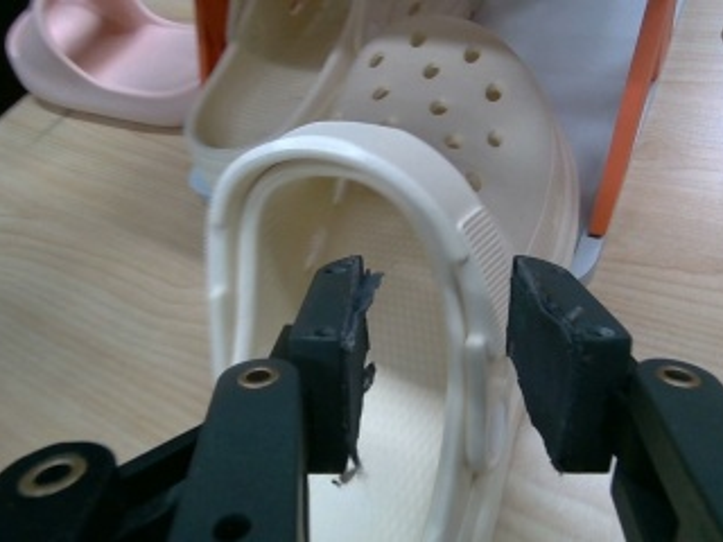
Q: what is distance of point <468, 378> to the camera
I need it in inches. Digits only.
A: 4.4
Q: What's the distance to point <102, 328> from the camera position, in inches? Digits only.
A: 10.9
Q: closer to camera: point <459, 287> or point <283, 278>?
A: point <459, 287>
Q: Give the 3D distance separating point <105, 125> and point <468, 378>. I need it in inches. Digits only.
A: 15.3
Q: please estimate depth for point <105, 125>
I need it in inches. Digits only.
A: 15.7
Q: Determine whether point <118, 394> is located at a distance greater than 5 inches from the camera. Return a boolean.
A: true
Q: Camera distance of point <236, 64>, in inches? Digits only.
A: 10.6
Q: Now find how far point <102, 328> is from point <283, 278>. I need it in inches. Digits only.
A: 6.1
